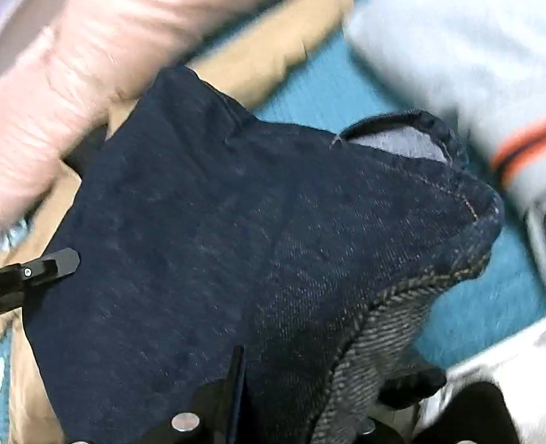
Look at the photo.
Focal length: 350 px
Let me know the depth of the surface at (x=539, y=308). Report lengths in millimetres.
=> 168 millimetres.
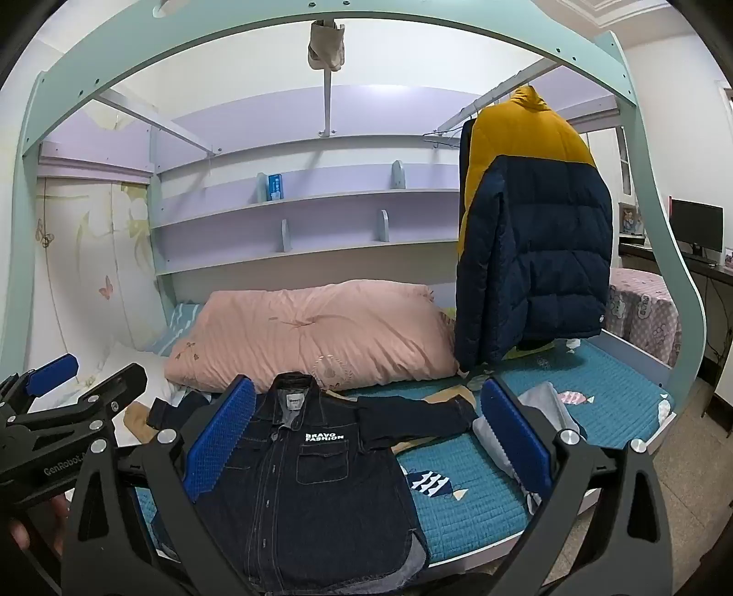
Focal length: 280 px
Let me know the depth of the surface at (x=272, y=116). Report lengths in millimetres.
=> 1128 millimetres.
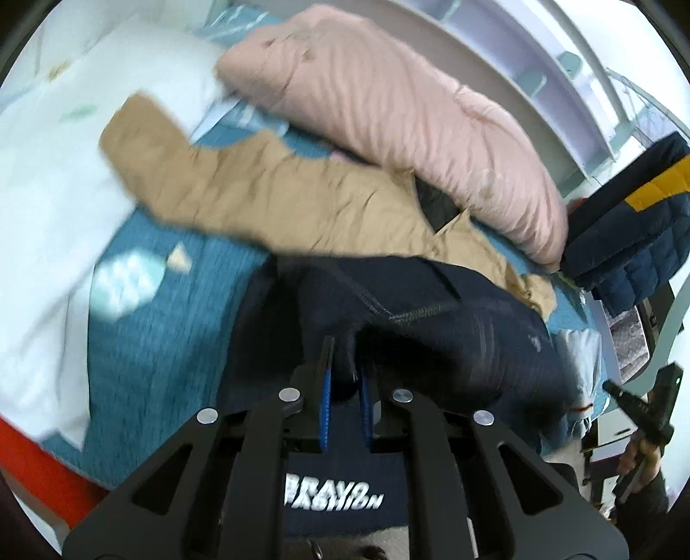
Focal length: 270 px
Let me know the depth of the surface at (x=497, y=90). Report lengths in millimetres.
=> 736 millimetres.
